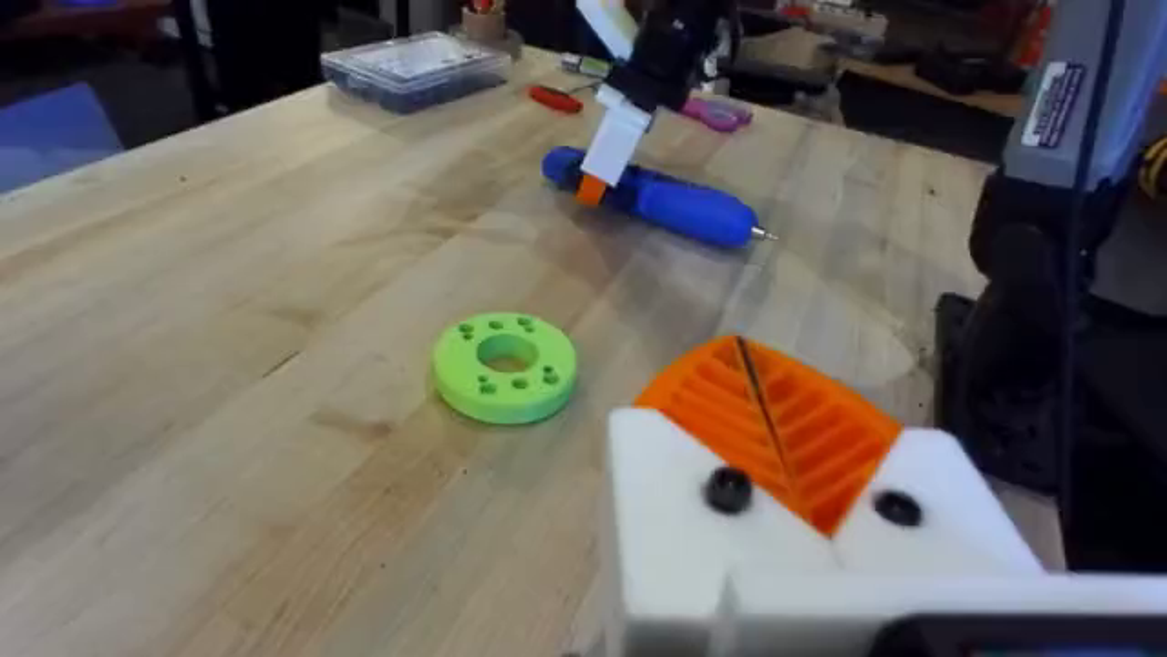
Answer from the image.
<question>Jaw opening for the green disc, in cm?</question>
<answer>8</answer>
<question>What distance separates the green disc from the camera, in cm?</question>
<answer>43</answer>
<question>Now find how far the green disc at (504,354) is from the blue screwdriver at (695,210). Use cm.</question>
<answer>23</answer>
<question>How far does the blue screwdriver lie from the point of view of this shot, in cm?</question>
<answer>57</answer>
